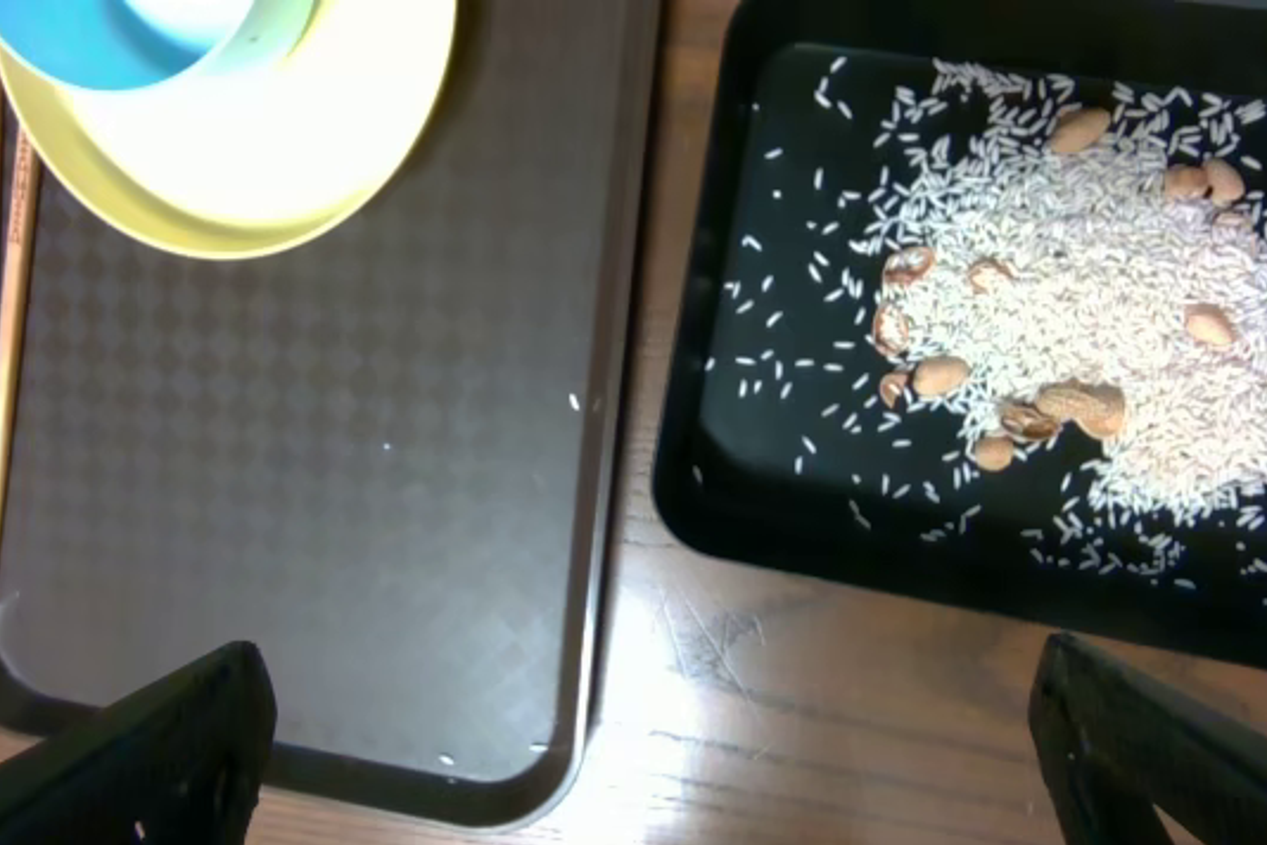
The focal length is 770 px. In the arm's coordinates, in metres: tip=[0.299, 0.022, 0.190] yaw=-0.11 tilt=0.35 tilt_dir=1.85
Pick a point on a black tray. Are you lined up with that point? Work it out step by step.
Black tray: pixel (762, 513)
Where the gripper would land: (711, 459)
Error right in the picture ≈ 0.019 m
Error up in the picture ≈ -0.020 m
Picture right, in the arm's axes = (cos(yaw), sin(yaw)) = (cos(-0.11), sin(-0.11)) = (0.994, -0.110)
Picture up, in the arm's axes = (-sin(yaw), cos(yaw)) = (0.110, 0.994)
Move = error right * picture right + error up * picture up = 0.019 * (0.994, -0.110) + (-0.020) * (0.110, 0.994) = (0.017, -0.022) m
New position = tip + move = (0.299, 0.022) + (0.017, -0.022) = (0.316, 0.000) m
Distance to move = sqrt(0.017^2 + (-0.022)^2) = 0.028 m
Lined up (within 0.02 m)? 0.028 >= 0.02, so no
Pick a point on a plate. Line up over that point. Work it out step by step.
Plate: pixel (224, 164)
Where the gripper would land: (711, 459)
Error right in the picture ≈ -0.193 m
Error up in the picture ≈ 0.114 m
Picture right, in the arm's axes = (cos(yaw), sin(yaw)) = (cos(-0.11), sin(-0.11)) = (0.994, -0.110)
Picture up, in the arm's axes = (-sin(yaw), cos(yaw)) = (0.110, 0.994)
Move = error right * picture right + error up * picture up = -0.193 * (0.994, -0.110) + 0.114 * (0.110, 0.994) = (-0.179, 0.135) m
New position = tip + move = (0.299, 0.022) + (-0.179, 0.135) = (0.120, 0.157) m
Distance to move = sqrt((-0.179)^2 + 0.135^2) = 0.224 m
Lined up to begin with (within 0.02 m)? 0.224 >= 0.02, so no
